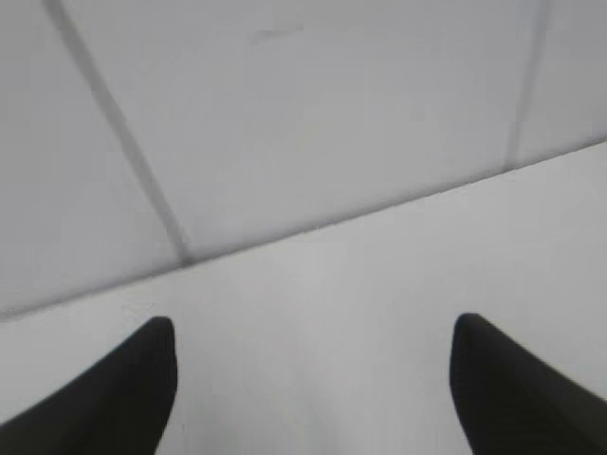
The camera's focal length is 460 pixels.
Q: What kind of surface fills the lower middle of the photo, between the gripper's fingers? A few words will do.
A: A plain, pale whitish surface
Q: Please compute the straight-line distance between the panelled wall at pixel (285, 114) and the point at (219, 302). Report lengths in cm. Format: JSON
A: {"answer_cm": 17.7}
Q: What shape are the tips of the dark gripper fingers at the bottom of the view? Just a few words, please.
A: Rounded, blunt tips
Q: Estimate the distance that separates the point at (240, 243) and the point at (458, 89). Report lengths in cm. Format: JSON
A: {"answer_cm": 25.4}
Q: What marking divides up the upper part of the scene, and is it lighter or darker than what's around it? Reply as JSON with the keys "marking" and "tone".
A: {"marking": "straight seam lines", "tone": "darker"}
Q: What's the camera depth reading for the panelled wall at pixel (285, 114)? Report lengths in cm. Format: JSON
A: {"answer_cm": 38.1}
